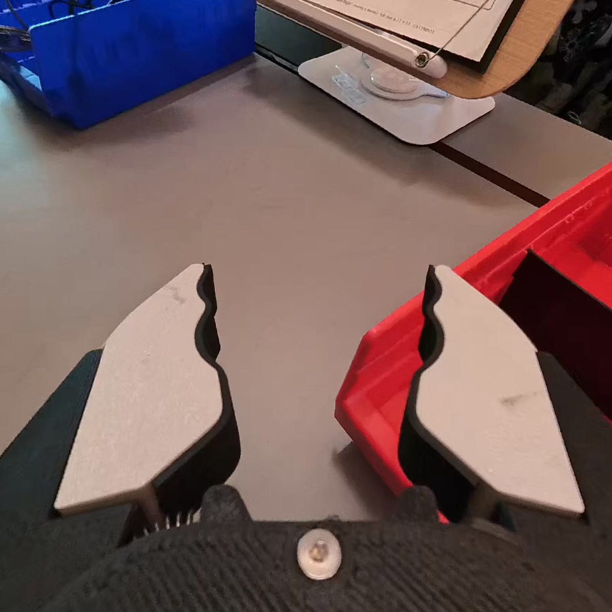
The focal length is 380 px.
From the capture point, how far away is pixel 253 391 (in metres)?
0.26

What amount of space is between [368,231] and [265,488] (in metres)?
0.22

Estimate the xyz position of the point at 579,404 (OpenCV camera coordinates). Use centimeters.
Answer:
(5.5, 1.9, 7.5)

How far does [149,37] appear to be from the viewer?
1.297 ft

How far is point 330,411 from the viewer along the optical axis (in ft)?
0.83

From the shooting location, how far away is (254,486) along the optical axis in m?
0.23

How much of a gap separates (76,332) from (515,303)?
0.31m

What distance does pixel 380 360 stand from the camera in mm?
193

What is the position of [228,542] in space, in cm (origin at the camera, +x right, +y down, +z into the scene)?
(-1.0, 3.2, 5.3)

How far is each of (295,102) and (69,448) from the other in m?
0.48

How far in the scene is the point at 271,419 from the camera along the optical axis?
25.0 cm

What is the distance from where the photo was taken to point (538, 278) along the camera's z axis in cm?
23.4

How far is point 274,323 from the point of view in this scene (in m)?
0.29

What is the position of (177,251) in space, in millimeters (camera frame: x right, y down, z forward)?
(-108, -47, 324)

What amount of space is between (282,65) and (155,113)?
0.19 m

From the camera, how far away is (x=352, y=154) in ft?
1.32

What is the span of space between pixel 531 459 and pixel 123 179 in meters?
0.40
